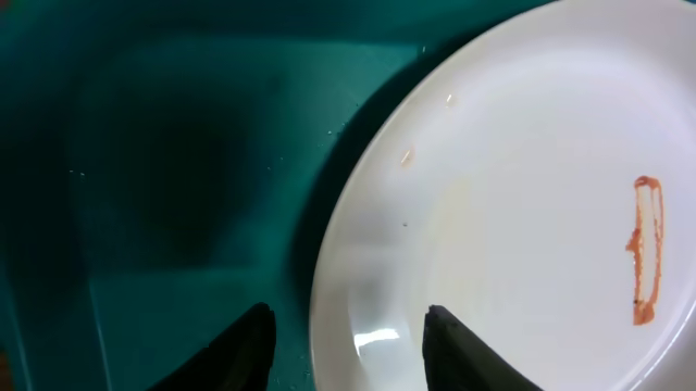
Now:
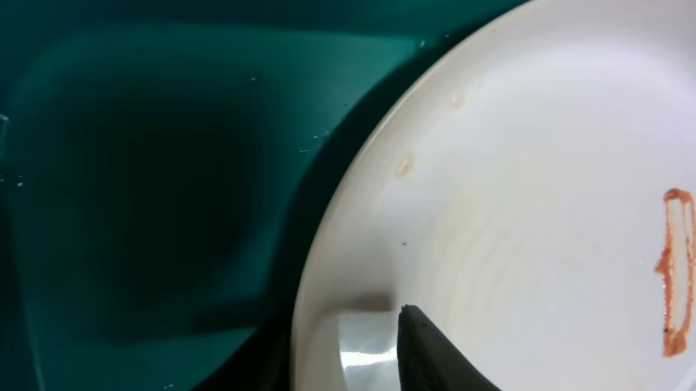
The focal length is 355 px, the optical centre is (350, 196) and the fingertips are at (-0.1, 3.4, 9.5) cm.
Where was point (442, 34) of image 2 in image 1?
[441, 42]
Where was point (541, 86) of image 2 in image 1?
[526, 88]
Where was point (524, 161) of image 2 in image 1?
[512, 153]
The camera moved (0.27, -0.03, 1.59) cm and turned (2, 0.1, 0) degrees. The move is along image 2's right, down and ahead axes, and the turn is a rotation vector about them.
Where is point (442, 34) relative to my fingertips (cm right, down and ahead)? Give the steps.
Same point in image 1: (441, 42)
Lens distortion: small
Corrected for the turn = (441, 42) rotated by (-2, -0.1, 0) degrees = (439, 57)
Shift in y = 57 - 34 = 23 px
Pixels from centre = 57 - 196 = -139 px
Depth = (focal length * move down - pixels from centre * move ahead) / shift = (355 * (-0.03) - (-139) * 1.59) / 23 = (-10.65 - (-221.01)) / 23 = 210.36 / 23 = 9.1 cm
Right of the camera = (x - centre x) * depth / focal length = (442 - 350) * 9.1 / 355 = 2.4 cm
Down from the camera = (y - centre y) * depth / focal length = (34 - 196) * 9.1 / 355 = -4.2 cm
Offset = (right, down, depth) - fingertips = (2.4, -4.2, 9.1) - (-0.1, 3.4, 9.5) = (2.5, -7.6, -0.4) cm
Between the fingers? no
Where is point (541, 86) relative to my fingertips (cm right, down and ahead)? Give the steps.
Same point in image 1: (526, 88)
Lens distortion: small, but the shift is too small to rely on once the turn is undone
Depth by eye ~ 9.7 cm
Right of the camera = (x - centre x) * depth / focal length = (541 - 350) * 9.7 / 355 = 5.2 cm
Down from the camera = (y - centre y) * depth / focal length = (86 - 196) * 9.7 / 355 = -3.0 cm
Offset = (right, down, depth) - fingertips = (5.2, -3.0, 9.7) - (-0.1, 3.4, 9.5) = (5.3, -6.4, 0.2) cm
Between the fingers? no
